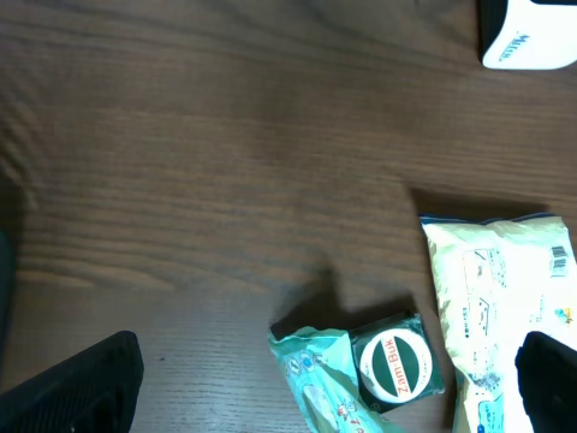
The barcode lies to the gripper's right.
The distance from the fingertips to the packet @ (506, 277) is 0.222 m.
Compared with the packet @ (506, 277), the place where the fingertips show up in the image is lower.
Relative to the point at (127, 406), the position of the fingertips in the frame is higher.
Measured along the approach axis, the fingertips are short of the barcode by 0.182 m.
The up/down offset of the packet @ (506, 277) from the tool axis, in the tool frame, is 0.088 m down.
